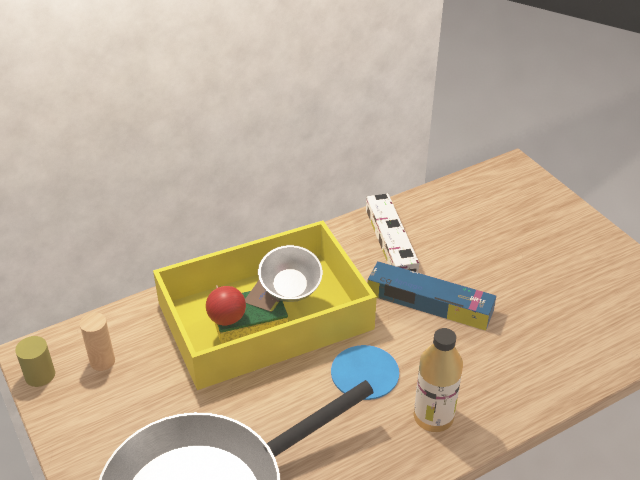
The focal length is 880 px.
How much distance separates the camera from the box near <432, 295> in m? Answer: 1.43 metres
What is the direct line distance between the bowl near <290, 273> and the box near <432, 295> in m? Answer: 0.23 metres
Calculate the distance from the cylinder near <35, 361> to the surface at <16, 51>. Use m. Answer: 0.51 metres
How far does the cylinder near <35, 361> lie from the point of view of this shot in m? Answer: 1.30 metres
the depth at the bowl near <290, 273> in m? Answer: 1.43 metres
What's the length of the vector from the surface at <498, 414> to the surface at <230, 256> in m? Answer: 0.50 metres
How far does the camera sit from the surface at <29, 353> in m? Answer: 1.30 metres
From this vantage point, how far off is the surface at <290, 357> in m? Answer: 1.37 metres
